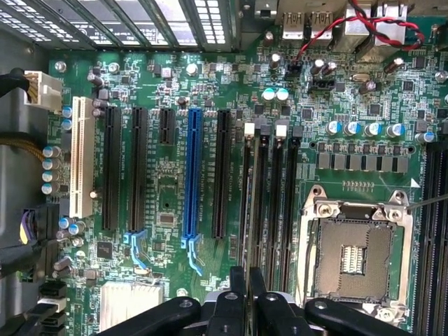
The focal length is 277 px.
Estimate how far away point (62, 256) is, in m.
0.213
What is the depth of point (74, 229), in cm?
20.3
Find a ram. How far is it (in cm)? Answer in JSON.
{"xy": [252, 219], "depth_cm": 19.8}
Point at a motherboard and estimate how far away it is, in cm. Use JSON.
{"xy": [168, 189], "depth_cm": 20.5}
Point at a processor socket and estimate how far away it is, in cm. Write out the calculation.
Location: (353, 252)
Edges: (299, 245), (411, 255)
Size in pixels = √((411 - 299)² + (255 - 245)²) = 112 px
True size ≈ 7.8 cm
Distance = focal length · true size / size in pixels = 277 · 7.8 / 112 = 19.3 cm
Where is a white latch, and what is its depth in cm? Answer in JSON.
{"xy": [249, 129], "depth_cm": 18.1}
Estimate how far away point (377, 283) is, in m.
0.193
